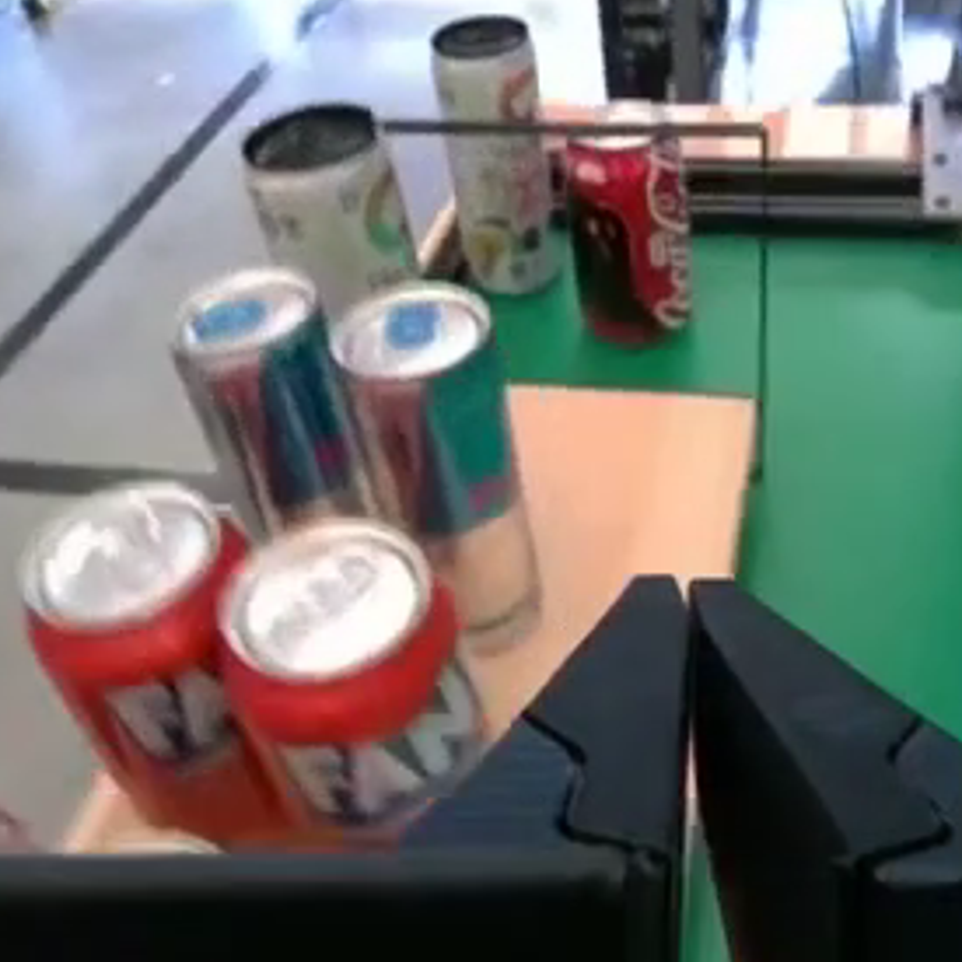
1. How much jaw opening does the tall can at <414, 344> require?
1.9 inches
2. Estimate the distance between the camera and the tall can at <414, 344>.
14.2 inches
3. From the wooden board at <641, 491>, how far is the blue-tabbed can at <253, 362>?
7.4 inches
